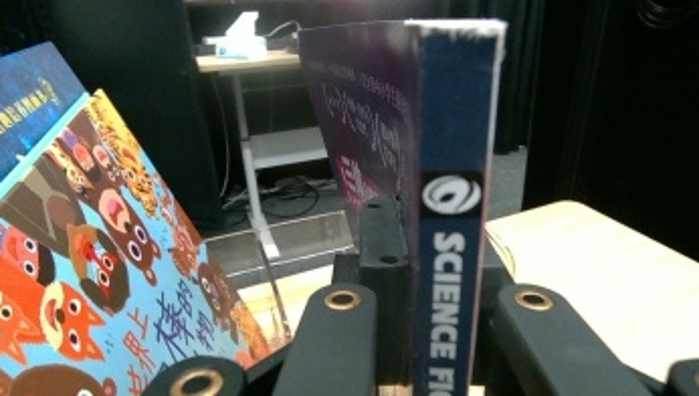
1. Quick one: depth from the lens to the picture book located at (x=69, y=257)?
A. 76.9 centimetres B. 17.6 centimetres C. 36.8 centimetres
B.
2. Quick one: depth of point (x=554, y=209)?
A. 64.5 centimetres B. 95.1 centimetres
A.
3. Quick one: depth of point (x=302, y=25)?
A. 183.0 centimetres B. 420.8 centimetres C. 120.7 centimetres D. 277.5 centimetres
A.
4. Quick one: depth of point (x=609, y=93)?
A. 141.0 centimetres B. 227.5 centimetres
A.
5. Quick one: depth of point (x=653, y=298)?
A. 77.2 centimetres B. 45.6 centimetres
B.
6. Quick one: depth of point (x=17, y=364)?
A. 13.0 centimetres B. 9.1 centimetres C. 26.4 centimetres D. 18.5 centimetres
A.
